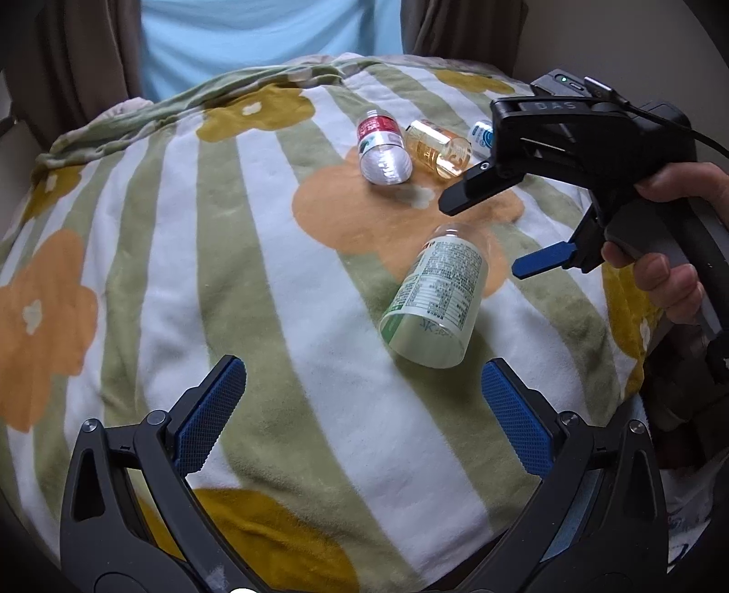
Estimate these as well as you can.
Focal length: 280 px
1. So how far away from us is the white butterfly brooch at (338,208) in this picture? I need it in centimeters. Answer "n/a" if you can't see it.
n/a
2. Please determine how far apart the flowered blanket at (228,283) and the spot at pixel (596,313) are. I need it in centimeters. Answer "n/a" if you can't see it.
Straight line: 39.7 cm.
